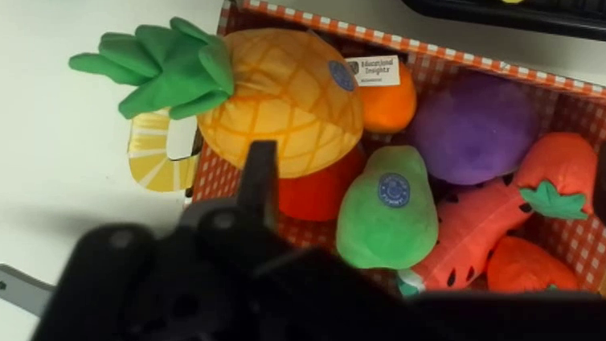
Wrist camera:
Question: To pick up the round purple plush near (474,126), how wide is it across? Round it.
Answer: about 8 cm

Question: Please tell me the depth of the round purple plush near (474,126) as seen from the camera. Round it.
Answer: about 38 cm

